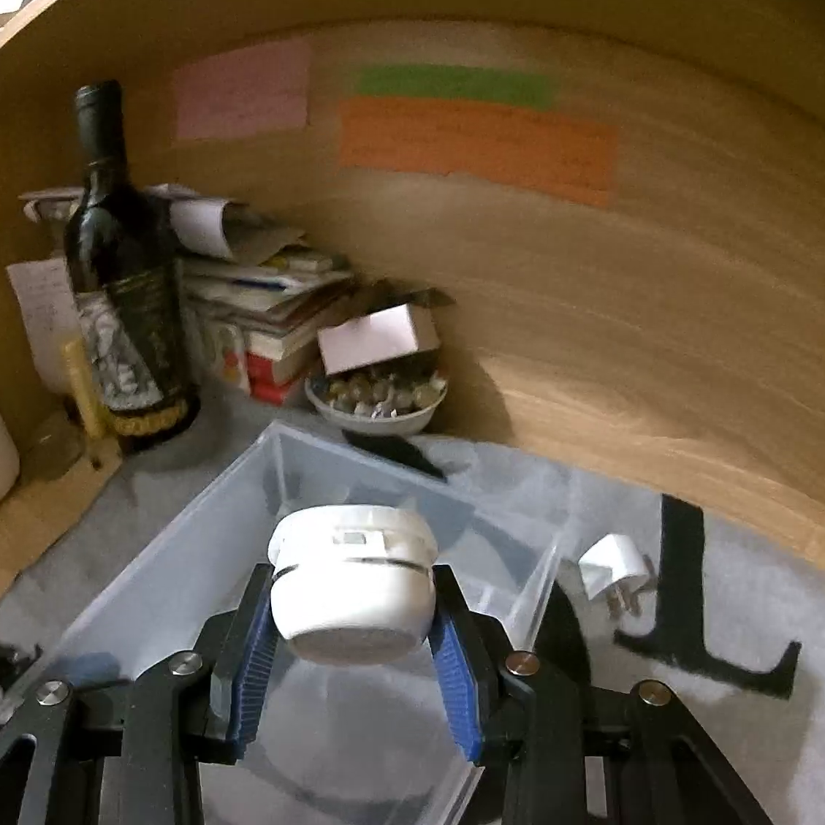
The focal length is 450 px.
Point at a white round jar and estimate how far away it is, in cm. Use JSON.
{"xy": [351, 592], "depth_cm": 9.1}
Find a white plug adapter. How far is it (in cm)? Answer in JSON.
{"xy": [614, 573], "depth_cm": 22.4}
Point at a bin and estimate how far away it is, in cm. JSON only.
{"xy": [186, 563], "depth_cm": 20.6}
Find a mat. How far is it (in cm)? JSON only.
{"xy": [683, 599], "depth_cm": 23.4}
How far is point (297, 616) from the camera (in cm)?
9.1
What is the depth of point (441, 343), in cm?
36.3
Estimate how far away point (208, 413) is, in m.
0.326
